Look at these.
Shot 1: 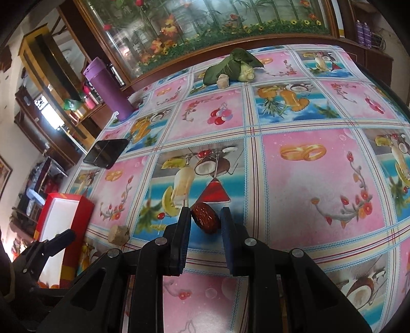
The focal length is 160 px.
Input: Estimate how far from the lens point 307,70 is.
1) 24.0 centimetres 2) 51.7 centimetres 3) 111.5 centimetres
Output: 1
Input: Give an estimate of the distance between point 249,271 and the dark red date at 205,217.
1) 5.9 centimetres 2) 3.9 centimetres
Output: 1
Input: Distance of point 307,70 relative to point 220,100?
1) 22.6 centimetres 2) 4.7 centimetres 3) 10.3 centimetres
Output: 1
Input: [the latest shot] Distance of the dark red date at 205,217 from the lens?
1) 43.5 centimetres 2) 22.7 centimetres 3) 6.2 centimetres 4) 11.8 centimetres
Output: 4
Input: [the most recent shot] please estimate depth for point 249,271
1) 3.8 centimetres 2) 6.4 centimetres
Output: 2
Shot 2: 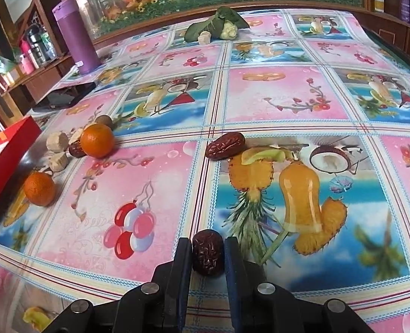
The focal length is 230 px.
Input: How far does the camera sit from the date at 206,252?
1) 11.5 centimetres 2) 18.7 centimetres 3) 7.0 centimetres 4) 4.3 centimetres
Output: 1
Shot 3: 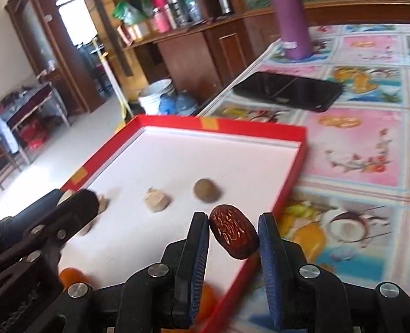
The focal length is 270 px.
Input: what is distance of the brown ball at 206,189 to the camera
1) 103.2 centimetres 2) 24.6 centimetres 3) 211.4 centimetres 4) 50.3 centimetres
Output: 2
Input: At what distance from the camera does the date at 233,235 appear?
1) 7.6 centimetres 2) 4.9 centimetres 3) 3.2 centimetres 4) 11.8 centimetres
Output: 4
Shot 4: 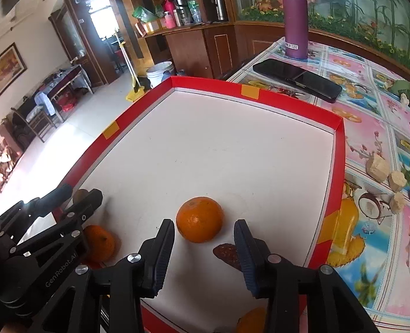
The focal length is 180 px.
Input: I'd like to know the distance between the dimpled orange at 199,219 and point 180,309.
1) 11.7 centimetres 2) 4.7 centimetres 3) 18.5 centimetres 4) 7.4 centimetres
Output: 4
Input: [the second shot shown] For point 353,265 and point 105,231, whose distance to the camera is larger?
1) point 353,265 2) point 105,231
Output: 2
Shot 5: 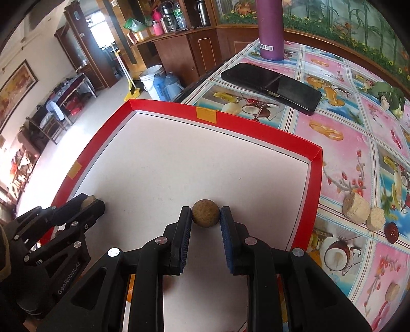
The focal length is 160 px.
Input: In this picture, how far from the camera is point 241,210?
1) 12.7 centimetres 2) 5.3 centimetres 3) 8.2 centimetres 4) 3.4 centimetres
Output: 1
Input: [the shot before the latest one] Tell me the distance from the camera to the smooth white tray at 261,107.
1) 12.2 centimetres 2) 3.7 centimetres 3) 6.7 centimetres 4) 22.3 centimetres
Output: 4
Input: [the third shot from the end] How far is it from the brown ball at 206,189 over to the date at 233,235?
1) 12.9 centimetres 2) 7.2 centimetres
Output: 1
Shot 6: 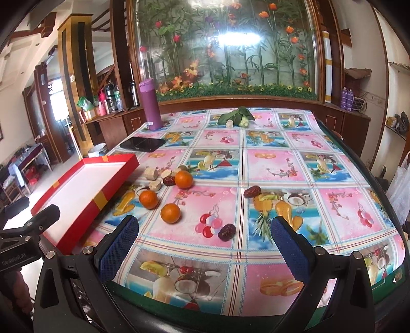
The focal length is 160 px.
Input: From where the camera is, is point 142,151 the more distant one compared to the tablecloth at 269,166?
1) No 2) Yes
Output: 2
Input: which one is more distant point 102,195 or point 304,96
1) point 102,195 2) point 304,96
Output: 2
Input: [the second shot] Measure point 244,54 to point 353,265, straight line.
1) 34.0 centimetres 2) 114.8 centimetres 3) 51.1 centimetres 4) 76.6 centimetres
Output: 1
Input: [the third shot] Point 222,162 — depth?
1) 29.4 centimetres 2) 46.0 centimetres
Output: 1
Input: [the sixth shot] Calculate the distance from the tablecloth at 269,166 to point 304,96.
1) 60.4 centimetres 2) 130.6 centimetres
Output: 2
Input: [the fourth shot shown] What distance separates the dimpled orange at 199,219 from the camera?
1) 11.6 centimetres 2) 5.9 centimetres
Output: 1
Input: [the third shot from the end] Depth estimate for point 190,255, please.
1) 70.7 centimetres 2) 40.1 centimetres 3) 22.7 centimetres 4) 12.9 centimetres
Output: 4
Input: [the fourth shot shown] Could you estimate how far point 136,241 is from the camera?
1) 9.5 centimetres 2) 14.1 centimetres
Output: 2
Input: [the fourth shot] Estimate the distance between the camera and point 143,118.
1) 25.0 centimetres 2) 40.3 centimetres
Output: 1
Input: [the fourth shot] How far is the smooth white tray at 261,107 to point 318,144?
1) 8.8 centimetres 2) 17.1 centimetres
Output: 1
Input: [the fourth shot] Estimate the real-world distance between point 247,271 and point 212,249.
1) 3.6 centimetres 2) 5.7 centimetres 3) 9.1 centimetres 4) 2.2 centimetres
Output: 2
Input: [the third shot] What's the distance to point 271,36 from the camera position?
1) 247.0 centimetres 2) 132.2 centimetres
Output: 2
